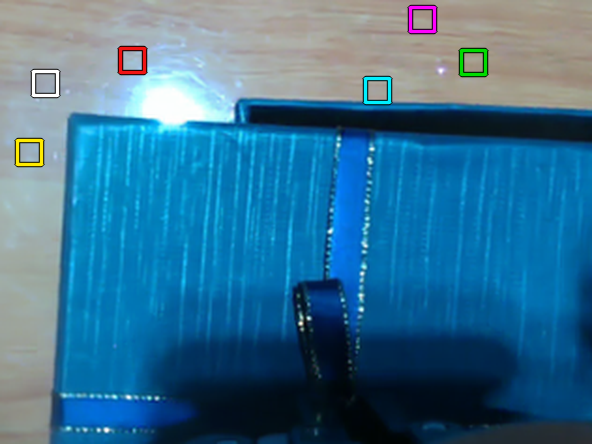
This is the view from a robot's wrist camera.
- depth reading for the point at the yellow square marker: 32.6cm
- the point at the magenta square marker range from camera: 34.9cm
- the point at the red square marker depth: 33.3cm
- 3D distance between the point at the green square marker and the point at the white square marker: 17.2cm
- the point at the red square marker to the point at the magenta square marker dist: 11.8cm
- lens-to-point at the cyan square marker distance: 34.6cm
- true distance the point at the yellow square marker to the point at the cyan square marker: 14.2cm
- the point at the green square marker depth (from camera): 35.2cm
